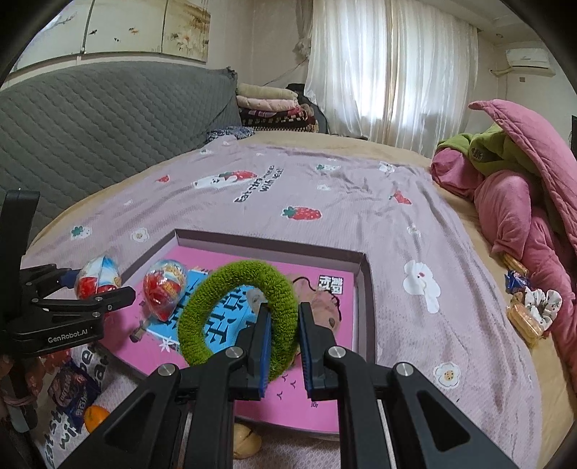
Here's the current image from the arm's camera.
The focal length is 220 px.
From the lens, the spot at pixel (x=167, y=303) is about 21 cm away.
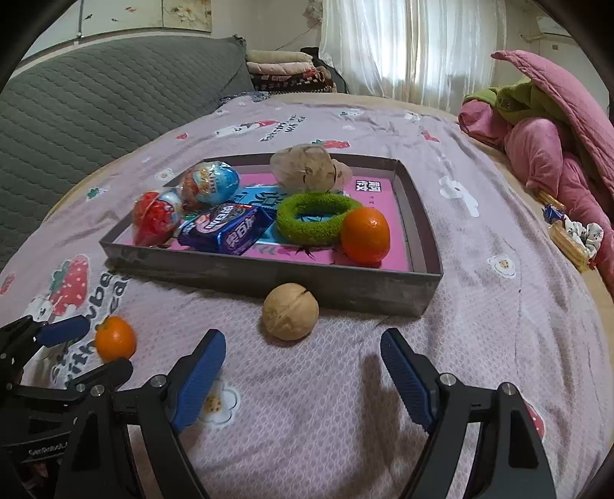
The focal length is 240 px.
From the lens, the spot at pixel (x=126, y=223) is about 21 cm away.
